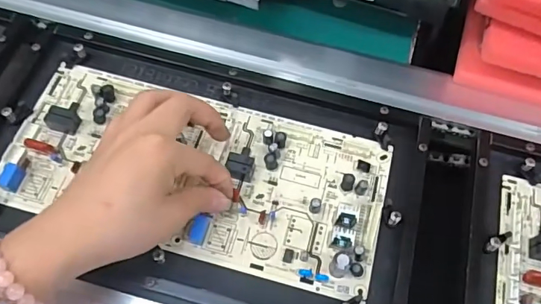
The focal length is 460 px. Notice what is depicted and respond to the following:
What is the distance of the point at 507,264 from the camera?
0.33 metres

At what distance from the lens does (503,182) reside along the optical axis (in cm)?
36.4

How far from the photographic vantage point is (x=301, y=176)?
0.36 metres

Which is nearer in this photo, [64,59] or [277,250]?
[277,250]

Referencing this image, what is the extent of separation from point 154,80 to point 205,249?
6.20 inches

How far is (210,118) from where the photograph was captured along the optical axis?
328 mm

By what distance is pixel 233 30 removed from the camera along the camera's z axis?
0.43 metres

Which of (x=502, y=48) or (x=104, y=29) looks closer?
(x=502, y=48)

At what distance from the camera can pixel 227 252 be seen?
335 millimetres

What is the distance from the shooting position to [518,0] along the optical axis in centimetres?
32.6

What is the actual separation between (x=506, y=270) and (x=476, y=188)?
6.3 cm

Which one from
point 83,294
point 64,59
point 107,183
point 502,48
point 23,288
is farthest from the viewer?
point 64,59

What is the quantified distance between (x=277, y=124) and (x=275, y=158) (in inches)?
1.38

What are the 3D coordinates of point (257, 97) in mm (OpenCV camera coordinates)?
(-11, -46, 393)

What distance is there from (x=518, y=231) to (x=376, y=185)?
109 mm

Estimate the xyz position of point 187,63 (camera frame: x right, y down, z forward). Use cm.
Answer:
(-7.3, -7.8, 41.2)

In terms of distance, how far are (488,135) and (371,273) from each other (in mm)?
150

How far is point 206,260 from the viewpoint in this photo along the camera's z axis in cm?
33.2

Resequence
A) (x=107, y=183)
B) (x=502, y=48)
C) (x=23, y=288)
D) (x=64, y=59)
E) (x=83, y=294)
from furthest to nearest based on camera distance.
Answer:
(x=64, y=59) → (x=502, y=48) → (x=83, y=294) → (x=107, y=183) → (x=23, y=288)

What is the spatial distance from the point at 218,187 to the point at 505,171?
0.23 meters

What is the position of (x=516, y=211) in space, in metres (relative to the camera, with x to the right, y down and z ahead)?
(0.190, 0.046, 0.351)

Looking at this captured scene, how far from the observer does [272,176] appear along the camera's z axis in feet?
1.18

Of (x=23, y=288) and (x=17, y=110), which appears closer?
(x=23, y=288)
